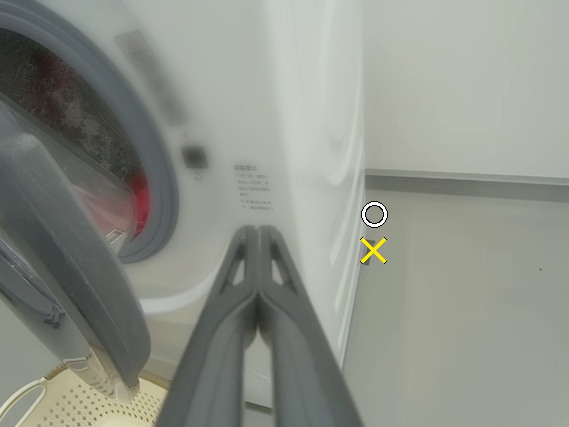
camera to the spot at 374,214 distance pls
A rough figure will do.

89 cm.

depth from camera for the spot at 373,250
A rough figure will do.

80 cm.

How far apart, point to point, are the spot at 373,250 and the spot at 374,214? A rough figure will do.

11 cm.

